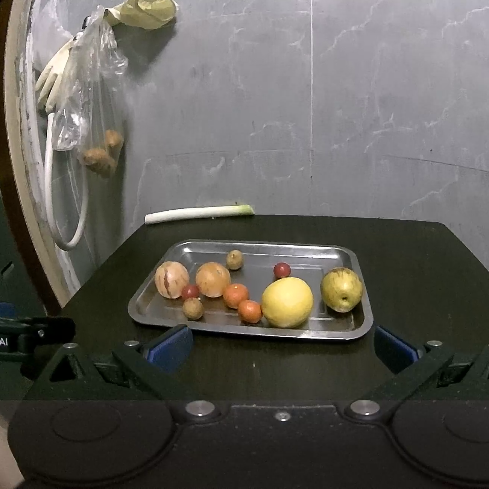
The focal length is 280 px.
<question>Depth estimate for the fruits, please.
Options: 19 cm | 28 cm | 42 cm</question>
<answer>28 cm</answer>
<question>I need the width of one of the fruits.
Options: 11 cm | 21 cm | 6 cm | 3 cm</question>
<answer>6 cm</answer>
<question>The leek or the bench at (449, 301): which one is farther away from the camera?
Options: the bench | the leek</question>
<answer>the leek</answer>
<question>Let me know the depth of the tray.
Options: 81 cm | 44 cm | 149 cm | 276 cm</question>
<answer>44 cm</answer>
